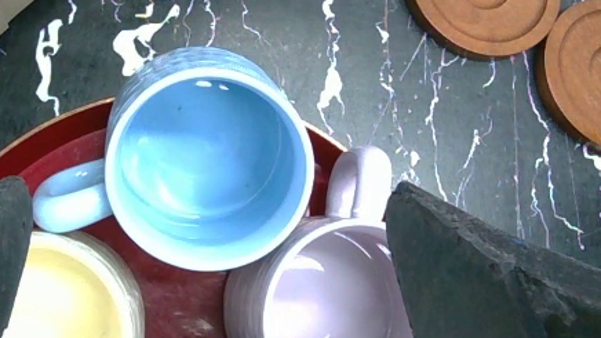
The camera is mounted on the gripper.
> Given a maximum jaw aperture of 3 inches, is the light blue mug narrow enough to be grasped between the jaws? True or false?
False
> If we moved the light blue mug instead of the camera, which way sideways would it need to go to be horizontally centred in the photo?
Right
